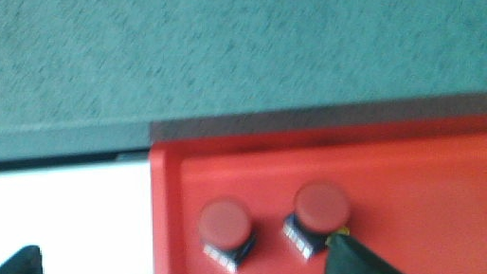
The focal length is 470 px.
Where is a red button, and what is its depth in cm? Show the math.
Location: (321, 202)
Edge pixels: (295, 207), (350, 207)
Size in pixels = 350 − 295 = 55 px
Actual size ≈ 3.6 cm
Depth = focal length × actual size ÷ size in pixels = 470 × 3.6 ÷ 55 = 30.8 cm
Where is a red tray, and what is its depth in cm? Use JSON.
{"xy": [414, 177], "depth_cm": 39.9}
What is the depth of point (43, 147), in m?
0.380
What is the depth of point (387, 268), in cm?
9.2
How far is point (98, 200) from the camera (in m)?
0.425
